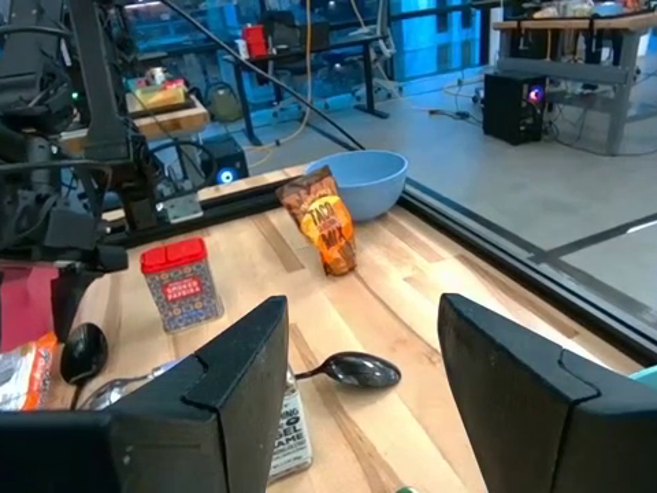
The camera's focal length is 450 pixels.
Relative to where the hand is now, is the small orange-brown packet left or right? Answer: Left, I think.
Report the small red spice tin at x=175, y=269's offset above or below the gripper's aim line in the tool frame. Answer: It's 0.13 meters down in the gripper's frame.
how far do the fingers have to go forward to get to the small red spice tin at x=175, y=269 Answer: It's 0.31 meters.
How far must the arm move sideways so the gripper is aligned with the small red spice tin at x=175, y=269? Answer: It's 0.17 meters to the left.
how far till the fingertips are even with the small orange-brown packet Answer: Approximately 0.40 meters.
